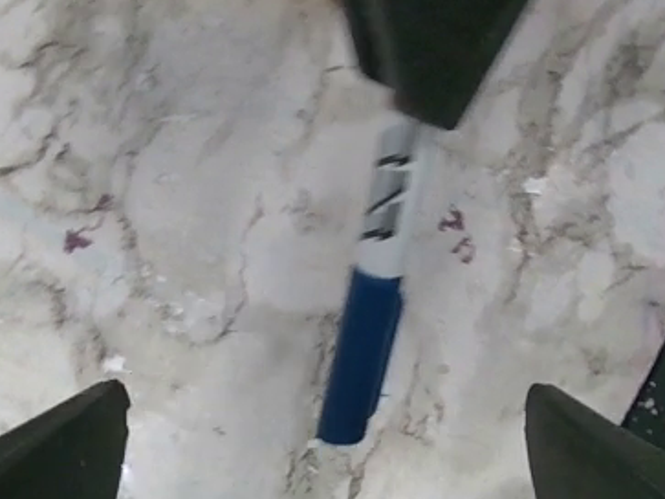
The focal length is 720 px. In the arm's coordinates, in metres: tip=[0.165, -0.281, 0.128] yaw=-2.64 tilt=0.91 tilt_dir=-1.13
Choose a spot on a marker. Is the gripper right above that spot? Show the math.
Marker: pixel (374, 305)
Spot straight below the gripper: (325, 400)
Offset right in the image ~ 0.009 m
Offset up in the image ~ 0.019 m
Image right, in the arm's axes = (cos(yaw), sin(yaw)) = (cos(-2.64), sin(-2.64)) = (-0.877, -0.481)
Image up, in the arm's axes = (-sin(yaw), cos(yaw)) = (0.481, -0.877)
Move = offset right * image right + offset up * image up = 0.009 * (-0.877, -0.481) + 0.019 * (0.481, -0.877) = (0.001, -0.021) m
Target = tip + move = (0.165, -0.281) + (0.001, -0.021) = (0.166, -0.302) m
Distance to move = sqrt(0.001**2 + (-0.021)**2) = 0.021 m
Lined up (within 0.02 m)? 0.021 >= 0.02, so no
